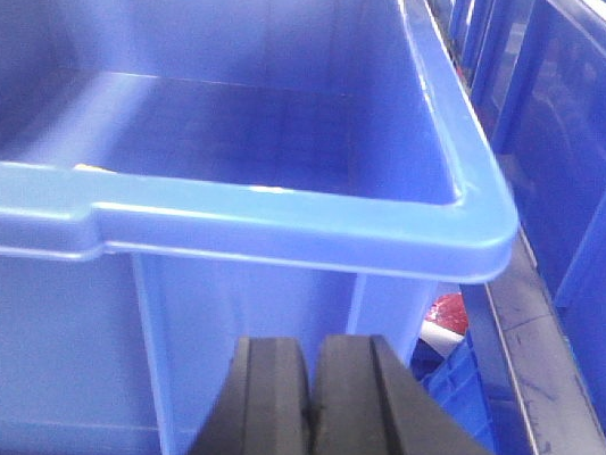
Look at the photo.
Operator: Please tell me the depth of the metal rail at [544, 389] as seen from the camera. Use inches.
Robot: ~12.0 in
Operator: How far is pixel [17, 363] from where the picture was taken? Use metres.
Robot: ~0.220 m
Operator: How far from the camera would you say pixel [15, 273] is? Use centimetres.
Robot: ~18.8 cm
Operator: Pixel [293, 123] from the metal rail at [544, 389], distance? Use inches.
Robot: ~13.1 in
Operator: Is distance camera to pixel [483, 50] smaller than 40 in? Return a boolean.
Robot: true
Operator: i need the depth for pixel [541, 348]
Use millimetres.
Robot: ~328 mm
